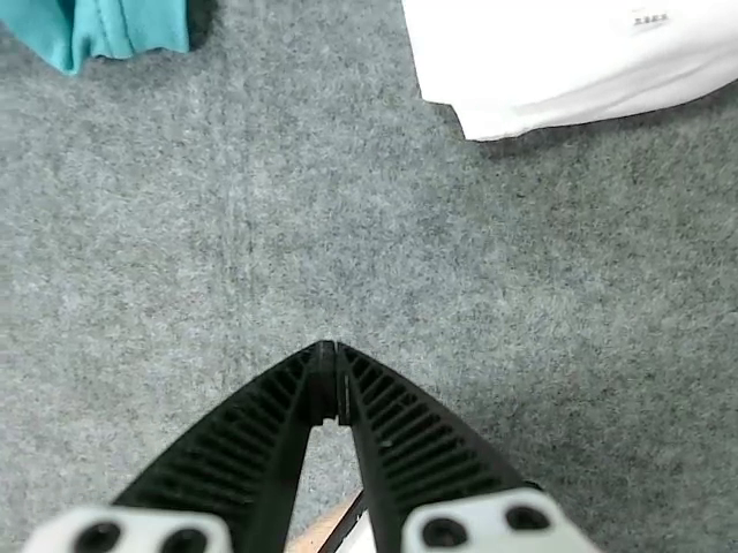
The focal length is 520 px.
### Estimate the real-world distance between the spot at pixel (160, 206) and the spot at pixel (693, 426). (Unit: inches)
It comes to 8.5 inches.

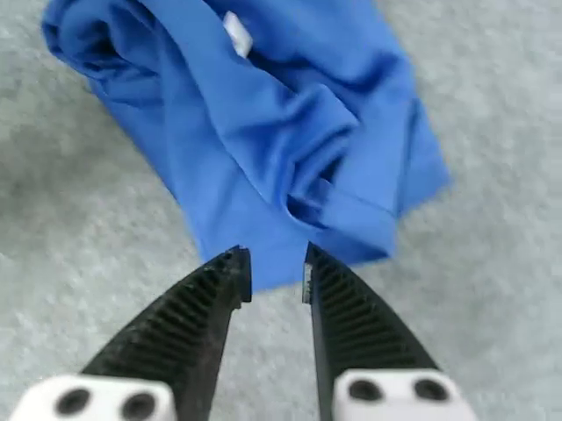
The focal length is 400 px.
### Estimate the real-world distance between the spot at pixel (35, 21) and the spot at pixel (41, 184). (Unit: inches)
It comes to 3.1 inches.

